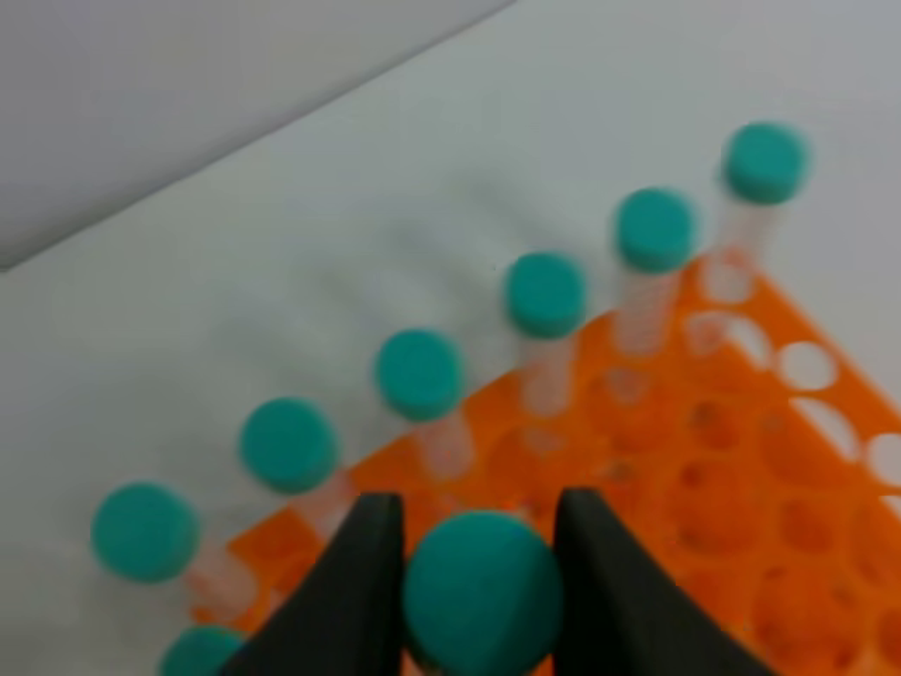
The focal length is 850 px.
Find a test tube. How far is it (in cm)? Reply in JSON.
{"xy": [289, 442], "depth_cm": 19.4}
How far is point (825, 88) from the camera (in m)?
0.405
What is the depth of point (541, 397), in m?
0.255
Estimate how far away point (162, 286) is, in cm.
36.4
